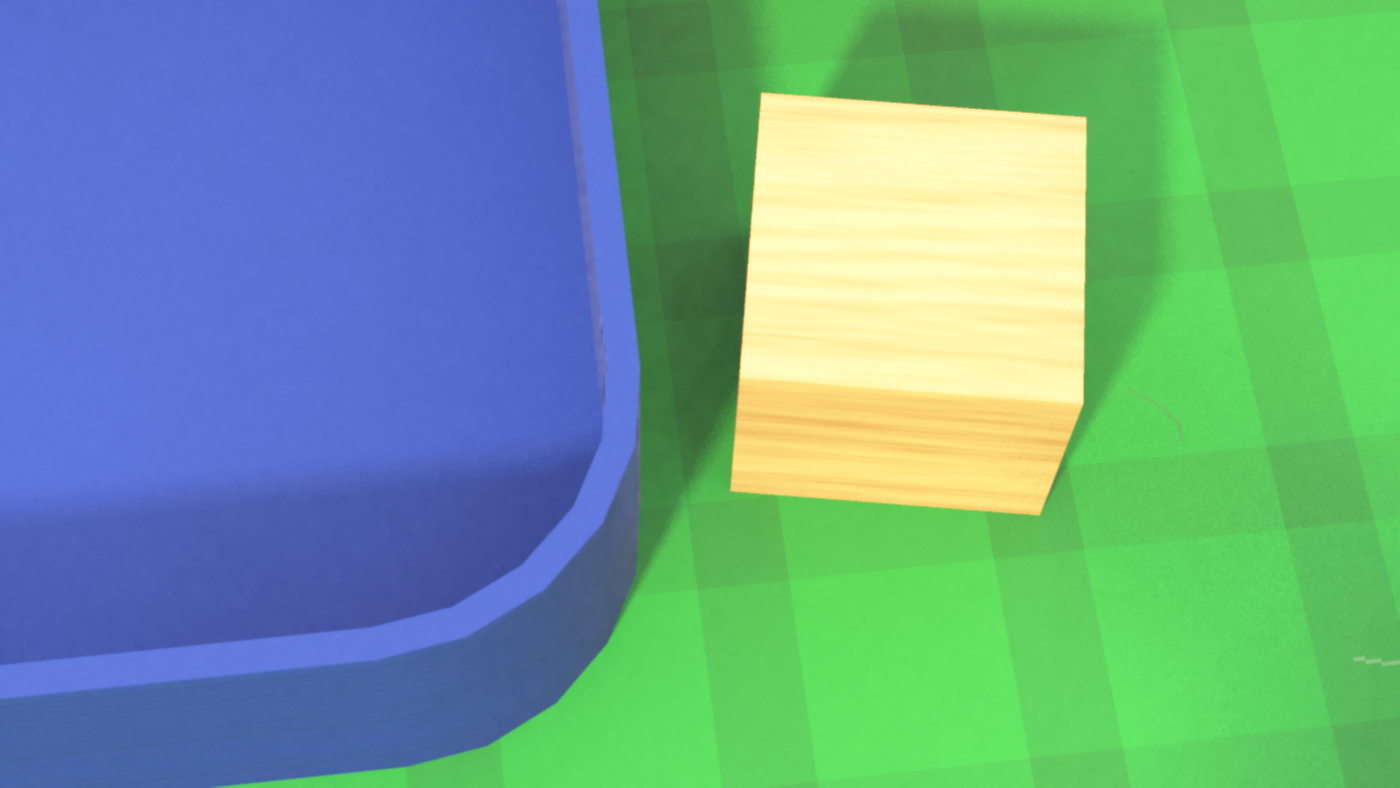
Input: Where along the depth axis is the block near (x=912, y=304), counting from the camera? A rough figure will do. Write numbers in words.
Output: Thirty-four centimetres.
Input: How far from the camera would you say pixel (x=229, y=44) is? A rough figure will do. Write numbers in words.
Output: Forty centimetres.
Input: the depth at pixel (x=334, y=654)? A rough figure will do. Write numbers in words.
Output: Thirty-one centimetres.
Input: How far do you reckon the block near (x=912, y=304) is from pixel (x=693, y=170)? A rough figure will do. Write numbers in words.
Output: Seven centimetres.
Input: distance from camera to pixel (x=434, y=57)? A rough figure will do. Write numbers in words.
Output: Forty centimetres.
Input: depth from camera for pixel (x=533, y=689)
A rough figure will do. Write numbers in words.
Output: Thirty-five centimetres.
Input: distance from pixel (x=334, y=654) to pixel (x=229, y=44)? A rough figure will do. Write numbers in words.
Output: Thirteen centimetres.
